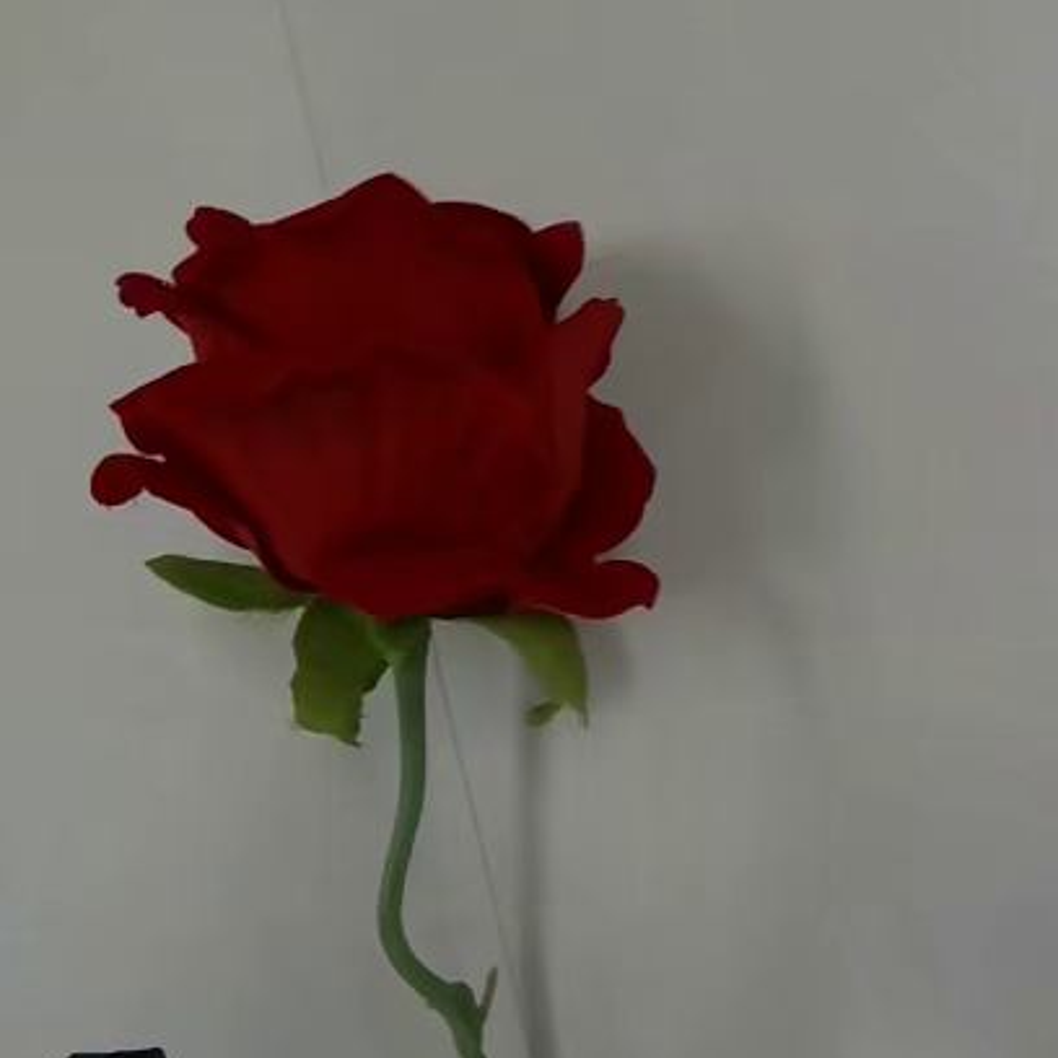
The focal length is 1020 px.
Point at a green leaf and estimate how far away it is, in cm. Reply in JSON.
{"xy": [338, 662], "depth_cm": 16.0}
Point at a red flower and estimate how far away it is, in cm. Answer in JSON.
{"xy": [382, 398], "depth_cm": 13.2}
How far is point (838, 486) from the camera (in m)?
0.18
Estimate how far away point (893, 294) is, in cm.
18.0
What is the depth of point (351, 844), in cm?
21.0
